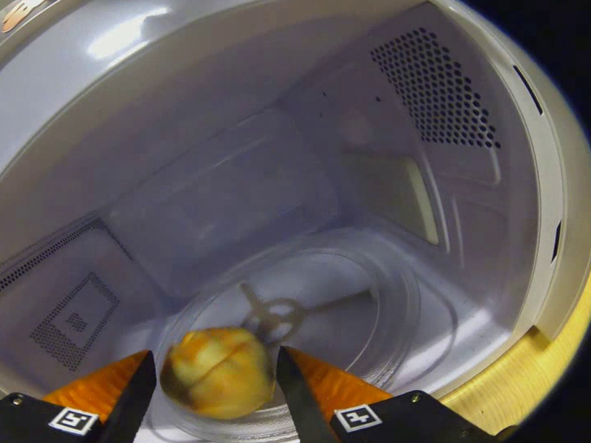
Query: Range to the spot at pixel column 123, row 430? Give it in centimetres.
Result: about 4.7 centimetres
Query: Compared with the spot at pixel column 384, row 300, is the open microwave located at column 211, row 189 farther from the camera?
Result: yes
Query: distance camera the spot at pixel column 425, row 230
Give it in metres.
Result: about 0.178 metres
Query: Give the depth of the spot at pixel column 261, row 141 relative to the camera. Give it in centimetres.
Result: about 26.9 centimetres
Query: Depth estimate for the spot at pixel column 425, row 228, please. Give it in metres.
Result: about 0.177 metres
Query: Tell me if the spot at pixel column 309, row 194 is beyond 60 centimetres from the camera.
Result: no
